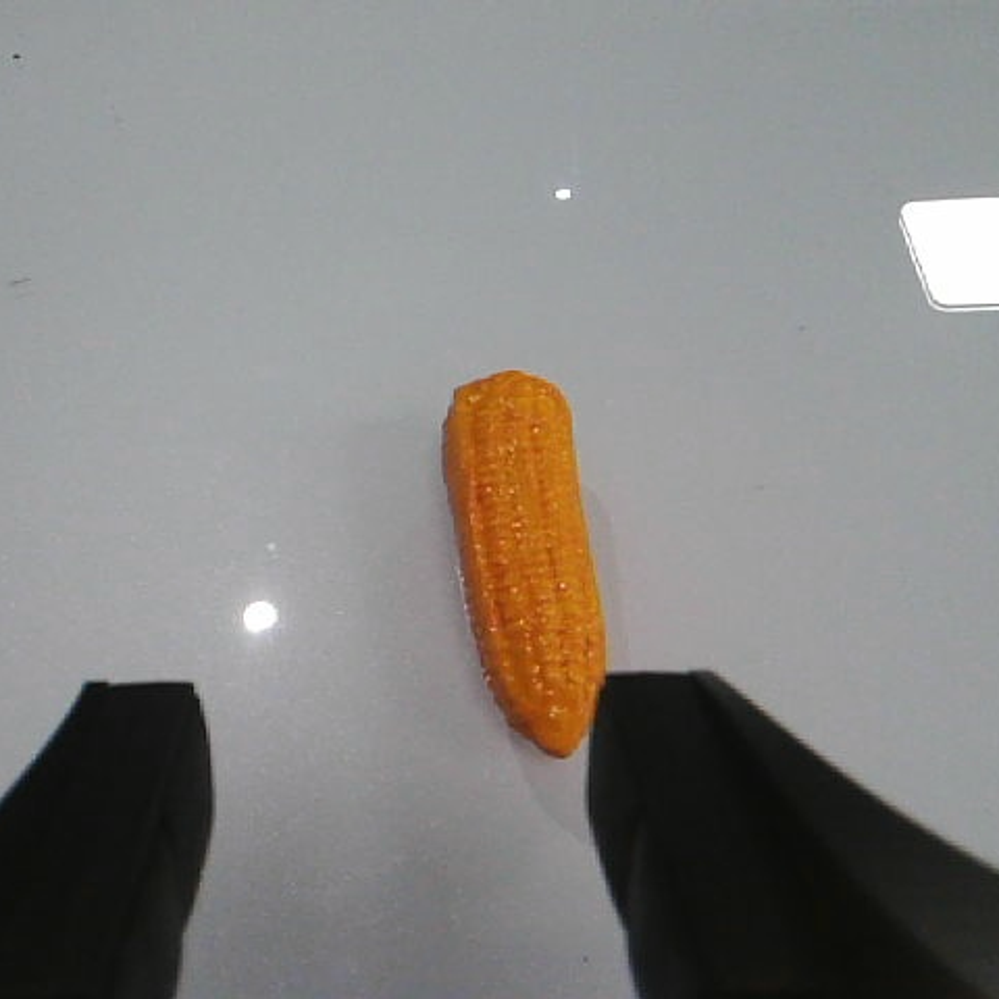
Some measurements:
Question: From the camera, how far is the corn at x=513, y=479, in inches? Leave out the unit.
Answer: 13.0

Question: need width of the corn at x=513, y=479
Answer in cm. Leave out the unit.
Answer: 4.0

